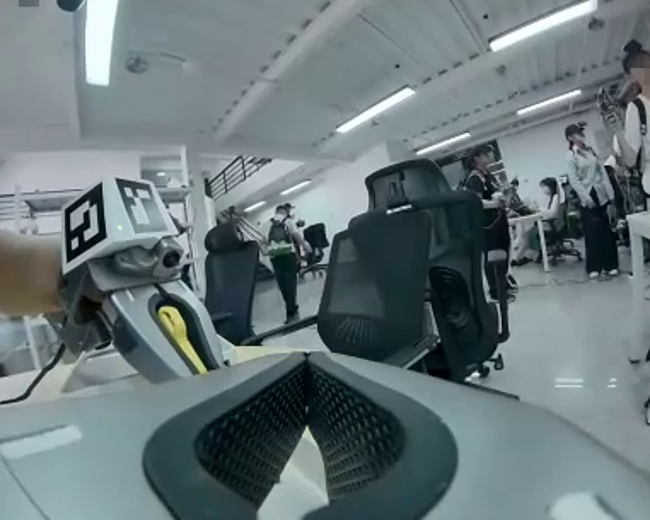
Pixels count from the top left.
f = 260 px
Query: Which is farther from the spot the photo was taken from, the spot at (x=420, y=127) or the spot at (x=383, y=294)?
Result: The spot at (x=420, y=127)
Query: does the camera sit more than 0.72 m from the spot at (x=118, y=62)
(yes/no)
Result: Yes
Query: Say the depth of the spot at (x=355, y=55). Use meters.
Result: 2.29 m
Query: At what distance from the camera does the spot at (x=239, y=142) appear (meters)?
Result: 3.69 m
